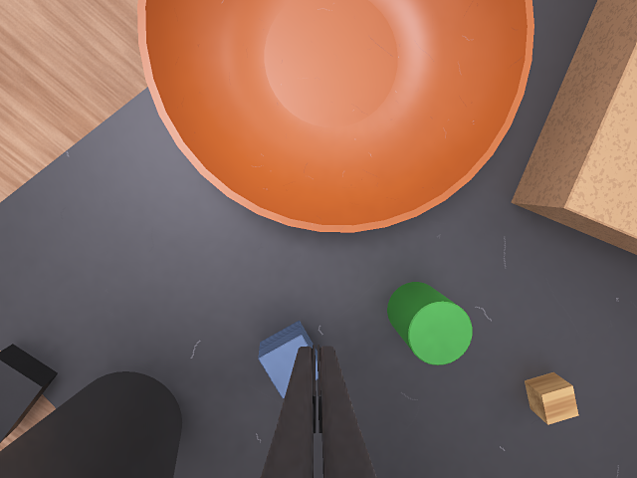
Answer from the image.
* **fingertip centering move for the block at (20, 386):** left 0.14 m, then down 0.03 m
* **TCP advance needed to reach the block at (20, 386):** 0.05 m
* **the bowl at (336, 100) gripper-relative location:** right 0.01 m, then up 0.10 m, then forward 0.07 m
